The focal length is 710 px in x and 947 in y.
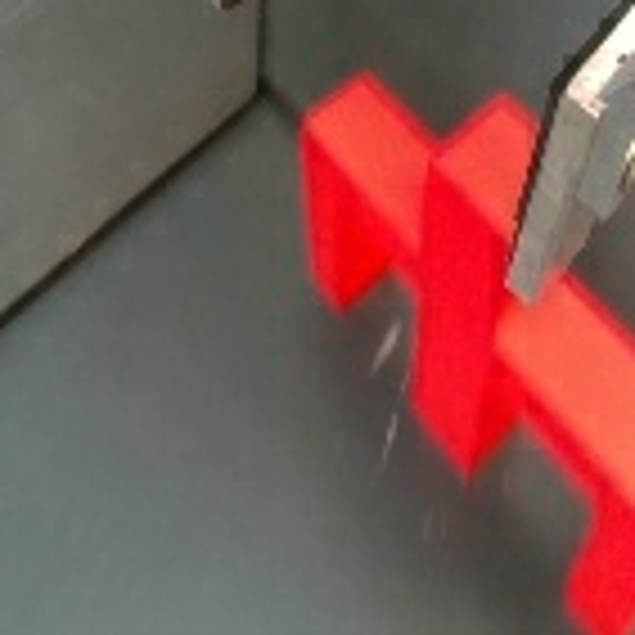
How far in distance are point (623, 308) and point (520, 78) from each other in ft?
0.26

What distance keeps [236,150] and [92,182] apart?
6.9 centimetres

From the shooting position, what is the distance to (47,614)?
24.8 centimetres

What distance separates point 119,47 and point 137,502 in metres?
0.15

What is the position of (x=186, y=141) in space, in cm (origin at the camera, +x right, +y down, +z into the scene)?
(-6.2, -6.3, 33.2)

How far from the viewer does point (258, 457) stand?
0.27 m

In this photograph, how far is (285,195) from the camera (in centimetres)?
32.7

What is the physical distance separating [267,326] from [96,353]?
2.78 inches

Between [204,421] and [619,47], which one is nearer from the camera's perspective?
[619,47]

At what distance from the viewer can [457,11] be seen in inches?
11.37

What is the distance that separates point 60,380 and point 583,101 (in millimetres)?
235

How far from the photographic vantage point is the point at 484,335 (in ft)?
0.69

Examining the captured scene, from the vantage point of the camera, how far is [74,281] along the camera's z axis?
12.26 inches

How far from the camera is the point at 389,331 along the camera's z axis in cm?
29.1

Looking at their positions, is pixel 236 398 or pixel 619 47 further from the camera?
pixel 236 398

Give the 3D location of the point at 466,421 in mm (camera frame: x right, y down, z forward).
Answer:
(51, 26, 243)

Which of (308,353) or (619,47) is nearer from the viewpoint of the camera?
(619,47)

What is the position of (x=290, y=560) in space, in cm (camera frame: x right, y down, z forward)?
(-0.9, 6.3, 25.2)

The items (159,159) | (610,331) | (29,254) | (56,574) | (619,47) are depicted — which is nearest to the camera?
(619,47)

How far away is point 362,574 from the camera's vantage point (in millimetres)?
248

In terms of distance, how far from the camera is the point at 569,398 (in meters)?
0.20

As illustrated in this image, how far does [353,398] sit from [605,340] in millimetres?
104

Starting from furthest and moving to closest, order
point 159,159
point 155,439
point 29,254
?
1. point 159,159
2. point 29,254
3. point 155,439
